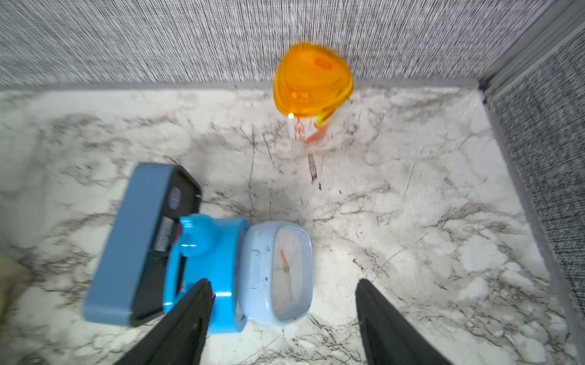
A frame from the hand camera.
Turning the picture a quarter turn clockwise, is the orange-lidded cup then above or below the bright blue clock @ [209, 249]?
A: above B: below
B
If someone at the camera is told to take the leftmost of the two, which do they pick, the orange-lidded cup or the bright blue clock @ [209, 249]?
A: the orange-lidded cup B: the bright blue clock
B
